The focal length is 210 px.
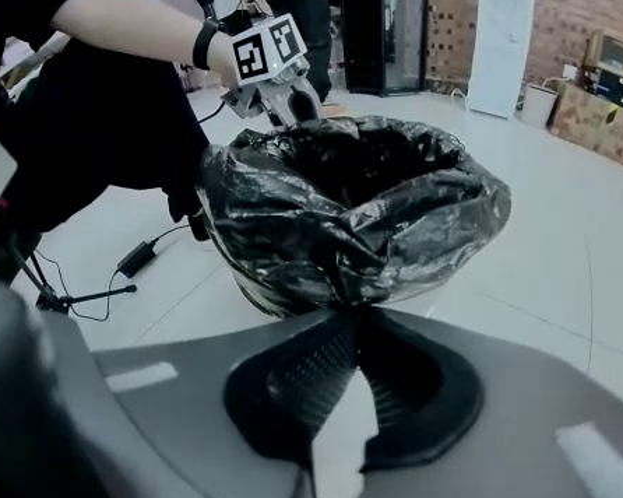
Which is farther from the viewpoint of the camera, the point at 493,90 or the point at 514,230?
the point at 493,90

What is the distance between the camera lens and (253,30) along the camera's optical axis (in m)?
0.170

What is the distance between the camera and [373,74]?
1.224 metres

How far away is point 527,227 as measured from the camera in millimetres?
385

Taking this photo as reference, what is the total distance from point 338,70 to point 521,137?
1700mm

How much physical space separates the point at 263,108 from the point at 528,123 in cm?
150.3

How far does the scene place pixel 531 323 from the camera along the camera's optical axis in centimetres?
27.6

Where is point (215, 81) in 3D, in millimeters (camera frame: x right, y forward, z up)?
(-2397, 3820, 3587)

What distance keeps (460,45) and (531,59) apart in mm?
551

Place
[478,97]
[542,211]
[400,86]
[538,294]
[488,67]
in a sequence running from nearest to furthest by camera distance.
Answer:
[538,294], [542,211], [488,67], [478,97], [400,86]

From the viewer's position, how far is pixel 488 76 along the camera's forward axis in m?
0.657

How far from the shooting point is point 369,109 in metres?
1.100

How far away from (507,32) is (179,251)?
5.829 ft

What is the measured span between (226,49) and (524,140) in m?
1.256

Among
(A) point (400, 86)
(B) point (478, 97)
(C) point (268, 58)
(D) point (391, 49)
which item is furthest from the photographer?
(A) point (400, 86)

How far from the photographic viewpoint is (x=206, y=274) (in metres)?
0.573

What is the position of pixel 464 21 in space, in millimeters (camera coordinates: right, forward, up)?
(1003, 677, 1581)

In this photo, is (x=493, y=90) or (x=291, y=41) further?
(x=493, y=90)

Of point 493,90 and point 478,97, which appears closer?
point 493,90

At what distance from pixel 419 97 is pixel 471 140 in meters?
0.819

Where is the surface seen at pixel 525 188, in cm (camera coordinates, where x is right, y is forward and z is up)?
(70.8, 45.5, 17.2)

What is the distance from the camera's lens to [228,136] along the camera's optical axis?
125.7 cm

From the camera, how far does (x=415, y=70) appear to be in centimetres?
113.4
